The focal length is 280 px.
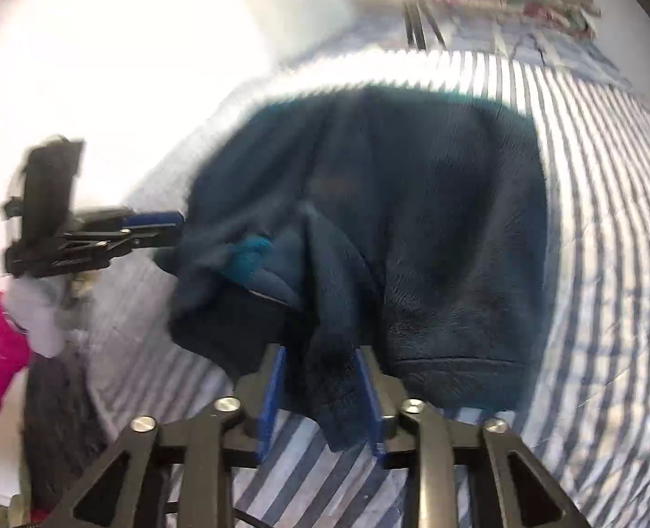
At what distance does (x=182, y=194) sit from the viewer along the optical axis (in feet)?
1.317

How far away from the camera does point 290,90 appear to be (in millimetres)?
495

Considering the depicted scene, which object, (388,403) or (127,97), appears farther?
(127,97)

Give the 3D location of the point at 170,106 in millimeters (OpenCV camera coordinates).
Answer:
(-335, -355, 487)

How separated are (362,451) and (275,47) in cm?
91.5

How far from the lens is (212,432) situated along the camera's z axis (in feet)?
0.200

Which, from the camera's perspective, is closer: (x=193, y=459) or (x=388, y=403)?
(x=193, y=459)

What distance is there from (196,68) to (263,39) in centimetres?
24.1

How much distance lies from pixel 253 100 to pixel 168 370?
1.812 feet

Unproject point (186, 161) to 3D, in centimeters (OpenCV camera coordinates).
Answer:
(-26.4, -20.0, 47.3)

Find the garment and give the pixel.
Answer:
[428,215]

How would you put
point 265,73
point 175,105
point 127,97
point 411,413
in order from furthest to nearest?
point 265,73 > point 175,105 > point 127,97 > point 411,413

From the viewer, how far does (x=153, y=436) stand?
5.5cm

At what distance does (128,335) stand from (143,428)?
28.7 cm

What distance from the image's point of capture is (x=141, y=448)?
49 mm

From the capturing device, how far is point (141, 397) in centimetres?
21.8

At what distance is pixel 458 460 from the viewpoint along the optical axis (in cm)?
6.1

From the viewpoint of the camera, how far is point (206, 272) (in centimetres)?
18.3
